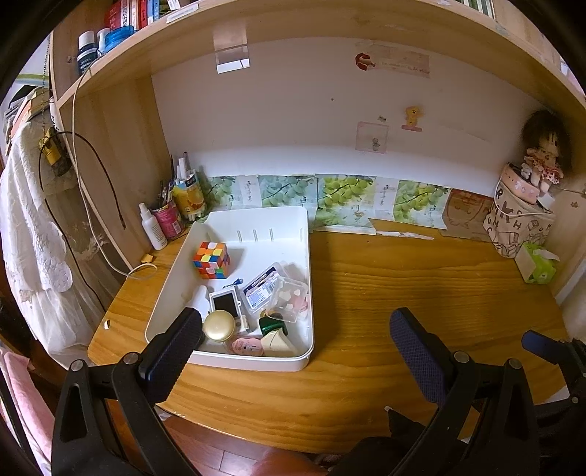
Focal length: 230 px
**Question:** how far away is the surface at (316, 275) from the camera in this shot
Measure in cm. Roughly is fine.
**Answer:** 44

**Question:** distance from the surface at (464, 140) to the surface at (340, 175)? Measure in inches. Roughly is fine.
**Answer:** 14

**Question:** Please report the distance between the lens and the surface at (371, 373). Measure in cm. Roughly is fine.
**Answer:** 29

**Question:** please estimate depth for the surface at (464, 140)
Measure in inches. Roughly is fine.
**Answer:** 15

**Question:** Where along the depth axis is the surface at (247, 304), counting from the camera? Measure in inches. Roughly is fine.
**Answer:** 14

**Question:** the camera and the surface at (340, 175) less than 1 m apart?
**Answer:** Yep.

